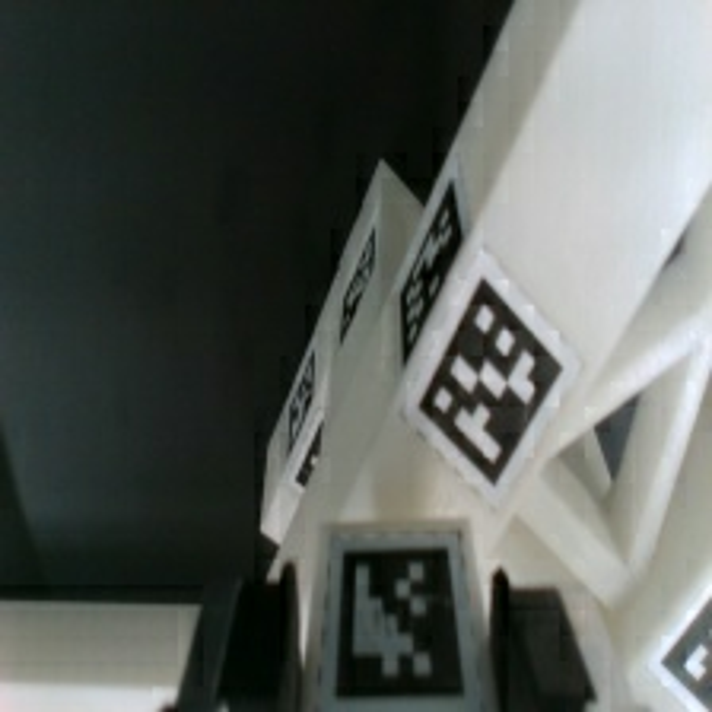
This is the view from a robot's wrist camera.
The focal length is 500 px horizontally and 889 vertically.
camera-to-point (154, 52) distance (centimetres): 18
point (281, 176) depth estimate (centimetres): 19
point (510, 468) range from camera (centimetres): 10
